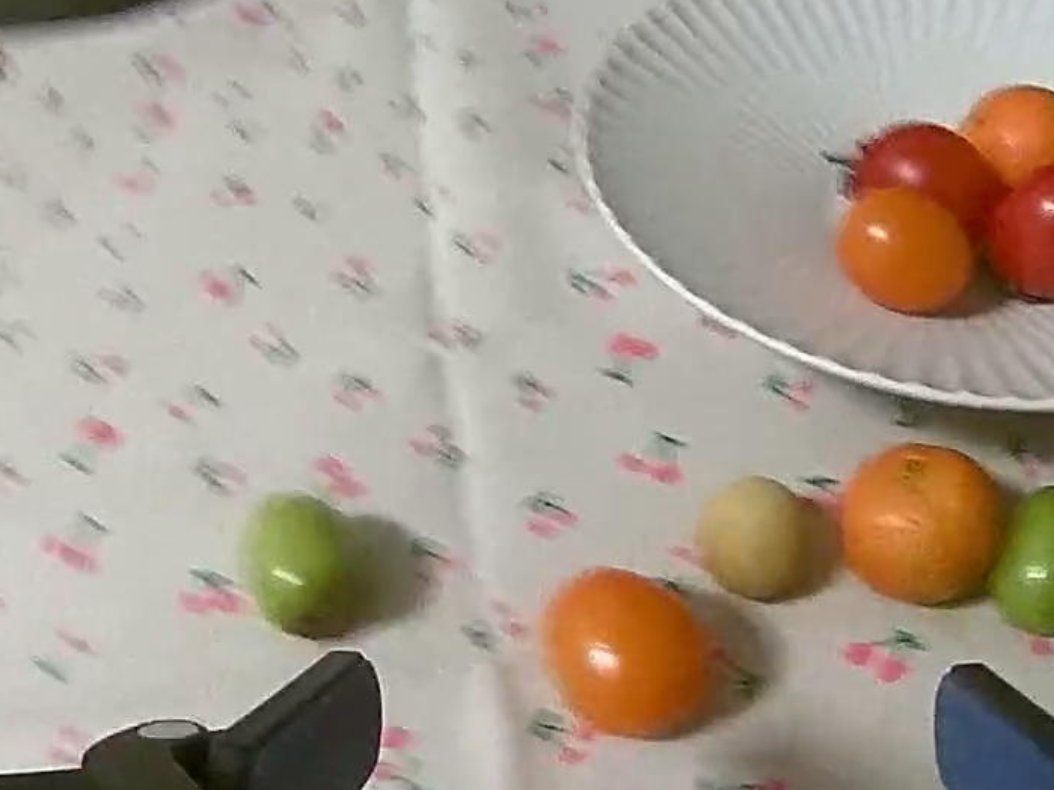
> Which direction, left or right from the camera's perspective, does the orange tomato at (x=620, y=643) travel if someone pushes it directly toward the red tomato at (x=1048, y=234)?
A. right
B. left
A
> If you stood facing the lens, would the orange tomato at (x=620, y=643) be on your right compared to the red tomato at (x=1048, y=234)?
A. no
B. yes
B
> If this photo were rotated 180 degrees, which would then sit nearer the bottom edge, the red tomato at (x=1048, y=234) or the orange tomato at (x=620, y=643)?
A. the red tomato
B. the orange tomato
A
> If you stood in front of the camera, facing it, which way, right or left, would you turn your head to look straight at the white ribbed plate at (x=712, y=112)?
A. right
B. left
B
